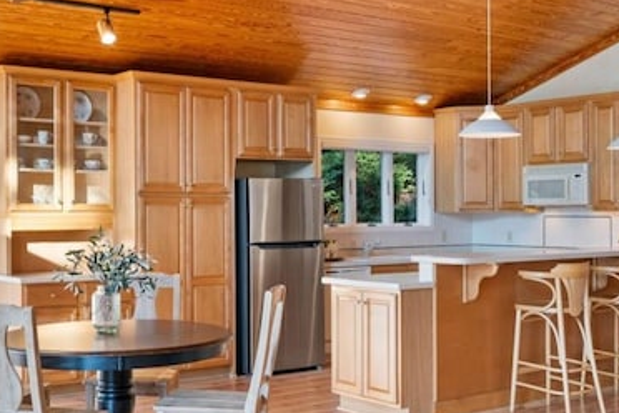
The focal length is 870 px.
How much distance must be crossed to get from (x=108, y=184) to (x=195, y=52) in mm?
1209

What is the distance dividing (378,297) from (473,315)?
0.67 m

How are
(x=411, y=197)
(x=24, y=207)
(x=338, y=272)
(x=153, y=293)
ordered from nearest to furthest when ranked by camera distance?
(x=153, y=293)
(x=24, y=207)
(x=338, y=272)
(x=411, y=197)

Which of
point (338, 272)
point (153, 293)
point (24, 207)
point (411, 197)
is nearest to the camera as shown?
point (153, 293)

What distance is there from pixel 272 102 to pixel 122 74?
1252 millimetres

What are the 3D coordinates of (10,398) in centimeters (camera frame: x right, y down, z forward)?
(-123, 79, 354)

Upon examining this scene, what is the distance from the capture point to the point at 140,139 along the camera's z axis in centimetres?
637

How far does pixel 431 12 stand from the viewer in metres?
6.71

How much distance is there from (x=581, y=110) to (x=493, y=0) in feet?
5.68

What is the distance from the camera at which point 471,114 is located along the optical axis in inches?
342

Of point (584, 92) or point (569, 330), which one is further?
point (584, 92)

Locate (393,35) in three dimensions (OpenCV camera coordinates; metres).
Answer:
(0.67, -1.37, 7.02)

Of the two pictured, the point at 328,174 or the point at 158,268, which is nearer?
the point at 158,268

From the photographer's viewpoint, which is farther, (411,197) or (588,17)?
(411,197)

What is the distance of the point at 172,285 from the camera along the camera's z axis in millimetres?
5052

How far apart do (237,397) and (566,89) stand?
17.9 feet

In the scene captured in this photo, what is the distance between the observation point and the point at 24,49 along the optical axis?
6128 millimetres

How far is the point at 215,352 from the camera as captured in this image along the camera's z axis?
4034 millimetres

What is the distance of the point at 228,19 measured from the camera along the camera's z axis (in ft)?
20.3

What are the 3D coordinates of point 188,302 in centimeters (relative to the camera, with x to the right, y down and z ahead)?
(-91, 72, 656)

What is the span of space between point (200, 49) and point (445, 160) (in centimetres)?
320

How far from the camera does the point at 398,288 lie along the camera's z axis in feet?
17.3

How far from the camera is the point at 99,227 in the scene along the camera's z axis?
665 centimetres
